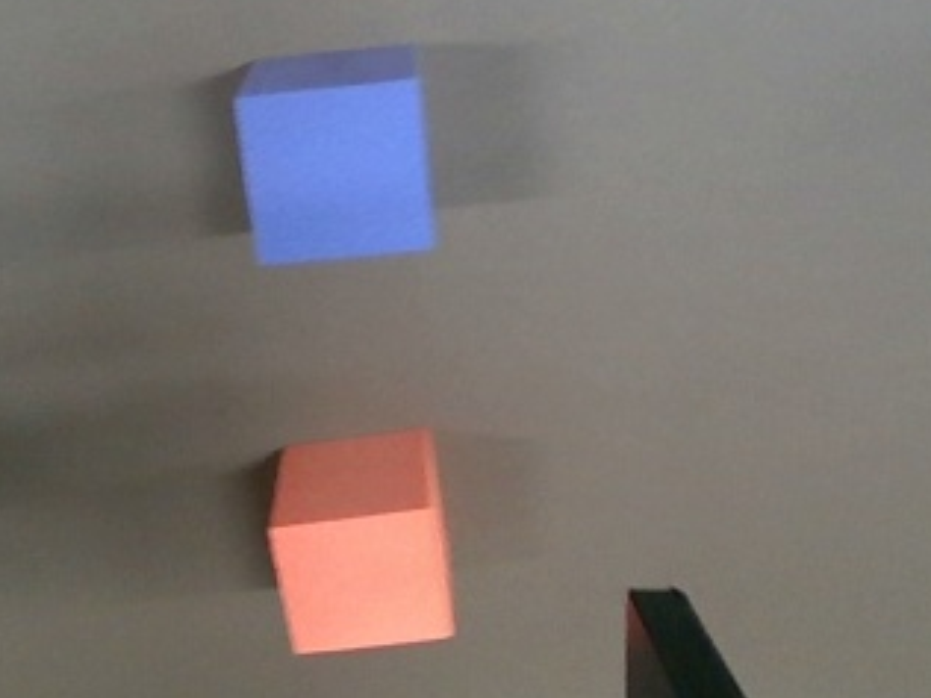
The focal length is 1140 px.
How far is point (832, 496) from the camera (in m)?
0.486
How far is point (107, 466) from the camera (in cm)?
49.1
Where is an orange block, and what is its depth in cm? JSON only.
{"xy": [355, 522], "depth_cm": 42.8}
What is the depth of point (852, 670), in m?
0.517
